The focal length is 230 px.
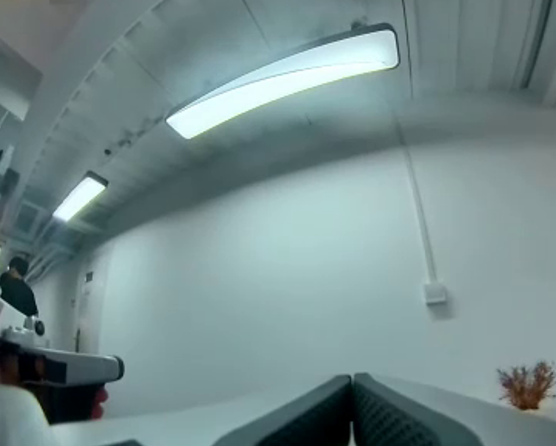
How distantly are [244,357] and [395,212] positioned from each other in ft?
3.694

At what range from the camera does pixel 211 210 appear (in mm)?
1782

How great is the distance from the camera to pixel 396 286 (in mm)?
925

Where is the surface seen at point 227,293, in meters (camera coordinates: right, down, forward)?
(-0.318, 0.419, 1.395)

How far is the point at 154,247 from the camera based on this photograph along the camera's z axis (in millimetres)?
1996

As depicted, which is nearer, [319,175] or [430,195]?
[430,195]

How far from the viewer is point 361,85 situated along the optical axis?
1354mm

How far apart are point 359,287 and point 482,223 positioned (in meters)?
0.690

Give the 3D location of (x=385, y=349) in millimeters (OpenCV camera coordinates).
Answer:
(447, 550, 833)

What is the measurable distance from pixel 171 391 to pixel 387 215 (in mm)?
1757

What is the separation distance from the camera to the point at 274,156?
5.544ft

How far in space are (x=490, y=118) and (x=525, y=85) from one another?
492 millimetres

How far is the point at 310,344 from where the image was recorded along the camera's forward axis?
1.016 m

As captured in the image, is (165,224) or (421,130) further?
(165,224)

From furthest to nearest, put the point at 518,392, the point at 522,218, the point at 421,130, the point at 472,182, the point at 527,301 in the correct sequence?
the point at 421,130
the point at 472,182
the point at 522,218
the point at 527,301
the point at 518,392

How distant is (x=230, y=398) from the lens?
3.631 ft

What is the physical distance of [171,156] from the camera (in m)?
2.097

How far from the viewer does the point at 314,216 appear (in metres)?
1.306

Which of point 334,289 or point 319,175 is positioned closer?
point 334,289

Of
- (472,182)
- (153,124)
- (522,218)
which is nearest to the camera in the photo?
(522,218)

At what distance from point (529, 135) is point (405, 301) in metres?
1.273

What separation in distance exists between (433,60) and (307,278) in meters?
1.489

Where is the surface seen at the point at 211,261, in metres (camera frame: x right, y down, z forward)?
(-0.446, 0.248, 1.569)
